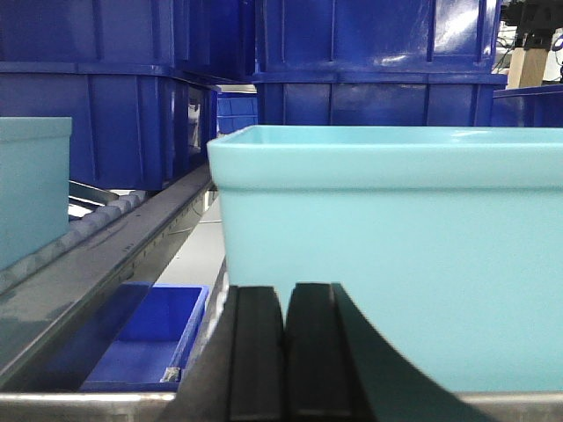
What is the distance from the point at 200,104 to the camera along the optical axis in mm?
748

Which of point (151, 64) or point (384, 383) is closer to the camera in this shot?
point (384, 383)

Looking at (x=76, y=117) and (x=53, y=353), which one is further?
(x=76, y=117)

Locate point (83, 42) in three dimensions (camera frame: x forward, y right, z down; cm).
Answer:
(58.6, -26.4, -20.6)

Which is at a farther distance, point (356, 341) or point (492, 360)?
point (492, 360)

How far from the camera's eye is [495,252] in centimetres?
20.5

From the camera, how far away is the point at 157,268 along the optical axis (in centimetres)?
41.3

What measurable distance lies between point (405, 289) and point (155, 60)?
0.48m

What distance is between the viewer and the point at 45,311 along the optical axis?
0.847 feet

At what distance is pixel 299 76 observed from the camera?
0.63 meters

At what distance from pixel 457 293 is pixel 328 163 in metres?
0.09

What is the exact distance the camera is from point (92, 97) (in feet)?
1.89

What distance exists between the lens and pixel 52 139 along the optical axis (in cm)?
37.4

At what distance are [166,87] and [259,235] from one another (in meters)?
0.43

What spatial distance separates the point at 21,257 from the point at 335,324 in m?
0.32

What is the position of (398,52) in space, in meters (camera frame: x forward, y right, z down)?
(0.615, 0.166, -0.203)

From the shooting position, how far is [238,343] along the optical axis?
9.0cm

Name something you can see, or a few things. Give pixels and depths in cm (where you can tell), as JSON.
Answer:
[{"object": "dark blue bin", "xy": [141, 338]}, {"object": "light blue bin", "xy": [396, 238], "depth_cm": 20.3}]
